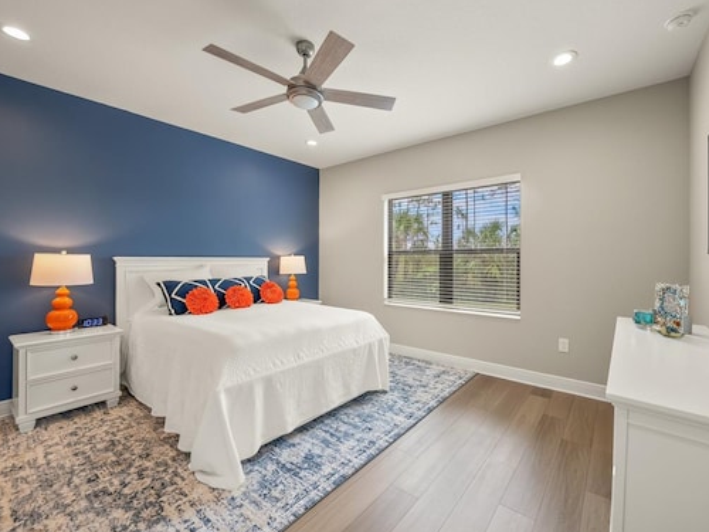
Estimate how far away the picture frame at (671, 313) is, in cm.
174.0
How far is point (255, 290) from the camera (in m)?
3.62
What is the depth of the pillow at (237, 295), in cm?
323.0
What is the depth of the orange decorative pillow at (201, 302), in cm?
292.6
